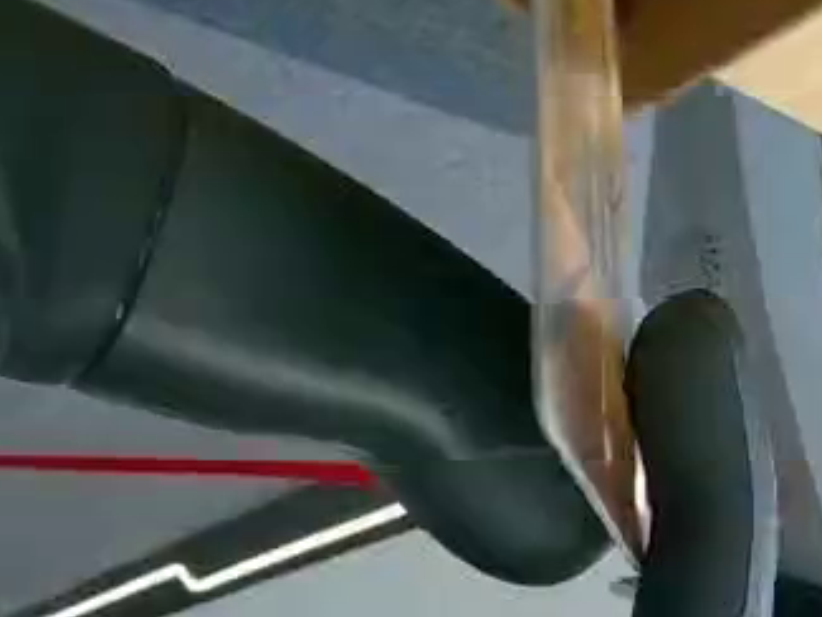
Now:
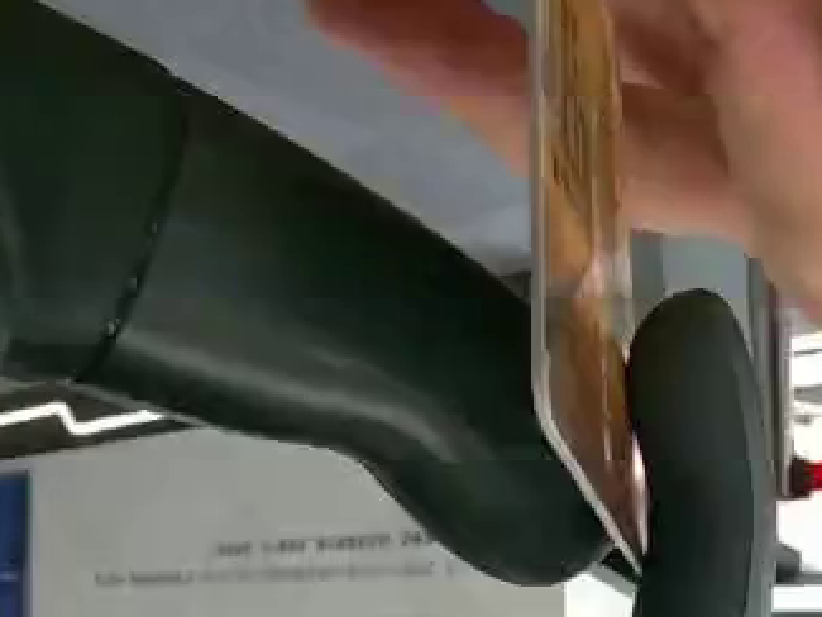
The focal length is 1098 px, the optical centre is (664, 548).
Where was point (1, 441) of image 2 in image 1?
[132, 608]
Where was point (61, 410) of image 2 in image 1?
[179, 571]
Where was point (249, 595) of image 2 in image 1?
out of view
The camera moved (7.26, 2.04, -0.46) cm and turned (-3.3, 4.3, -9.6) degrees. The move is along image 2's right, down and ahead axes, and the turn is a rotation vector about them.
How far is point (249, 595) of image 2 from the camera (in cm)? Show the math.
Same point in image 1: out of view, so can't triangulate
Depth by eye ≈ 411.4 cm
